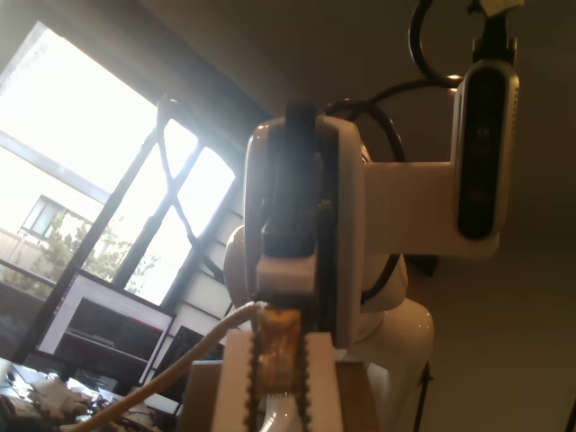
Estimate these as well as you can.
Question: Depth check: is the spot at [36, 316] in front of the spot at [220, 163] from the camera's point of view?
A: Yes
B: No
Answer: A

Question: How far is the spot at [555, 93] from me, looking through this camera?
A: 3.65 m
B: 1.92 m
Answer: B

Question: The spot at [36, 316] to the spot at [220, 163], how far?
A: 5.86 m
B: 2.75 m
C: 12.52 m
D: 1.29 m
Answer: D

